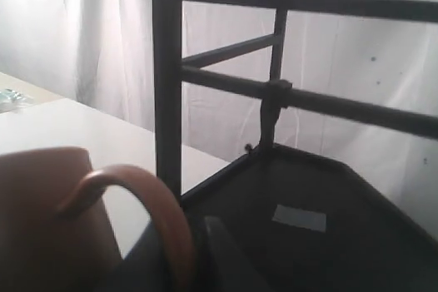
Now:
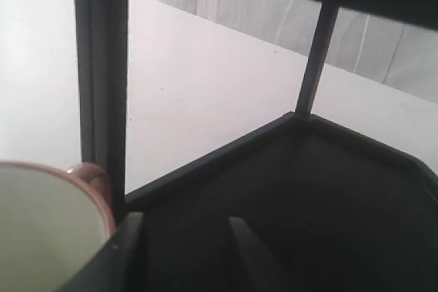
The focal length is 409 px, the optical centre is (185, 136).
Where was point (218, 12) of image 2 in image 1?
[193, 131]
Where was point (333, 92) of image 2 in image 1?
hidden
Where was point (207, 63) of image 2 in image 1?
hidden
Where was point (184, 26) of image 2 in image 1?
hidden
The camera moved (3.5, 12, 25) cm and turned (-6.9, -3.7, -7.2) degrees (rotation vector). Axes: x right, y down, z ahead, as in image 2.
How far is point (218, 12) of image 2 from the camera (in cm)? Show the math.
In image 1: (193, 131)
Lens distortion: small
Corrected for the turn = (193, 131) rotated by (6.9, 3.7, 7.2) degrees = (223, 84)
Shift in y = 84 - 12 = 72 px
Pixels from centre = 84 - 136 = -52 px
Depth = (focal length * move down - pixels from centre * move ahead) / shift = (409 * 12 - (-52) * 25) / 72 = (4908 - (-1300)) / 72 = 6208 / 72 = 86.2 cm
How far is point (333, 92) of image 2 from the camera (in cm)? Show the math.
In image 1: hidden, so can't triangulate
Estimated depth ~ 49.6 cm
